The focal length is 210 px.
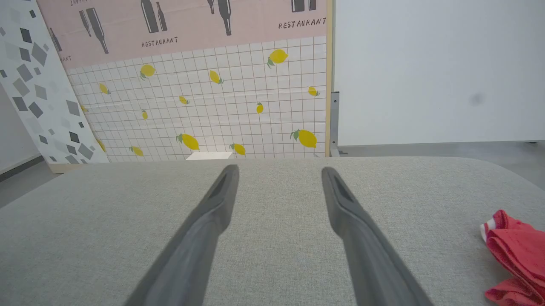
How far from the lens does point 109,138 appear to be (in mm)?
1147

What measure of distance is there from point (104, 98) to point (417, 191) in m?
1.331

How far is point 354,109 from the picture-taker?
1.043 m

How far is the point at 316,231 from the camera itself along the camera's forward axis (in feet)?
0.887

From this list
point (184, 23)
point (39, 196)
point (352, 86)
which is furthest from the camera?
point (352, 86)

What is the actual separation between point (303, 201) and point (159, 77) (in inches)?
36.66

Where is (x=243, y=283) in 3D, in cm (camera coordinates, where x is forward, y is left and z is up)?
(21.9, 3.1, -13.9)

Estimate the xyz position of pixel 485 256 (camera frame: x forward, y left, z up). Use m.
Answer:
(0.220, -0.235, -0.115)

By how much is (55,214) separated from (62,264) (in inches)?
6.42

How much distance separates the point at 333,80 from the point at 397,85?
0.339m

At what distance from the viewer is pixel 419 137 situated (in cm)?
105.2

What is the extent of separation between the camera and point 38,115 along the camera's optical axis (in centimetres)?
115.6

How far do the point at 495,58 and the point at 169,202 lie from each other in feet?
4.356

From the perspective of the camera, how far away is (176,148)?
43.49 inches

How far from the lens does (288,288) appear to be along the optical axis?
0.688ft

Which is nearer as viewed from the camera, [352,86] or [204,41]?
[204,41]

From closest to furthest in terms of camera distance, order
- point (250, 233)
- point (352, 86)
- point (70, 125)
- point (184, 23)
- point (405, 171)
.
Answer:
point (250, 233)
point (405, 171)
point (184, 23)
point (352, 86)
point (70, 125)

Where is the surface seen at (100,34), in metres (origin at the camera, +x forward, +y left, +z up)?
(0.888, 0.760, 0.522)

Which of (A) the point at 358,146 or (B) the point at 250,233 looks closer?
(B) the point at 250,233

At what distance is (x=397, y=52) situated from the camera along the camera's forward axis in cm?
90.5

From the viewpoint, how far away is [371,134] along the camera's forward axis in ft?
3.561

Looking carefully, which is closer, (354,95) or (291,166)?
(291,166)

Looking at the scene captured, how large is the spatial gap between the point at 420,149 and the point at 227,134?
975 mm
